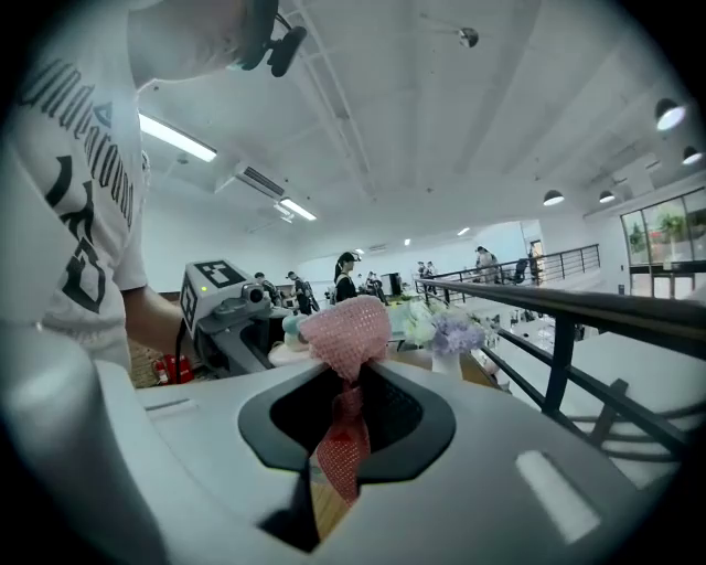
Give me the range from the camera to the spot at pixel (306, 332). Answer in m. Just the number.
0.094
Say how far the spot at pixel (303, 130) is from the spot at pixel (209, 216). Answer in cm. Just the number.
239.7
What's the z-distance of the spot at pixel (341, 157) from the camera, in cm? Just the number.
245.5
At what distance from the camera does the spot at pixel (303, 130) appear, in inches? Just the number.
75.1
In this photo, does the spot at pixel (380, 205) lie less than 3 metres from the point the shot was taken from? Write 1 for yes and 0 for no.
0
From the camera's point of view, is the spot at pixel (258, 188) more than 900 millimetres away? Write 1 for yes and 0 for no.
1
